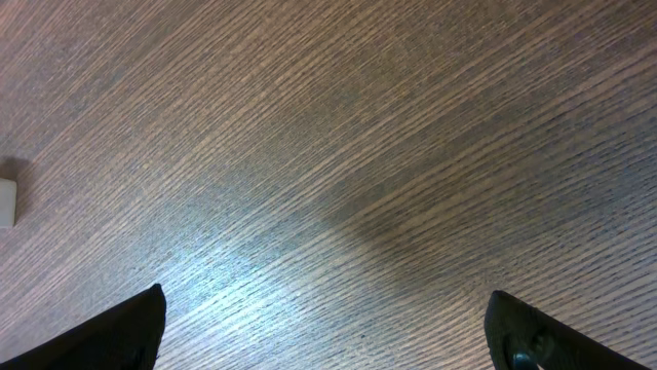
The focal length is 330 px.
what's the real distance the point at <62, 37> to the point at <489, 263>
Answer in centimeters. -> roughly 26.5 centimeters
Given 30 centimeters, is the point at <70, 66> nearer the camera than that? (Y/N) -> Y
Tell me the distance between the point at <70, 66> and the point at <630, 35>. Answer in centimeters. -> roughly 27.5 centimeters
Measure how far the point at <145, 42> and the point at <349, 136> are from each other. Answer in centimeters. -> roughly 12.8 centimeters
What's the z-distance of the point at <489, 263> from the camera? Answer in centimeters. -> roughly 12.9 centimeters
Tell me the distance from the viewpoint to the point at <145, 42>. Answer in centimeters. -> roughly 18.1 centimeters
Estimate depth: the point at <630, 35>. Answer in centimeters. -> roughly 11.6 centimeters
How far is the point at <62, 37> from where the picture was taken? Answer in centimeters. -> roughly 20.1 centimeters
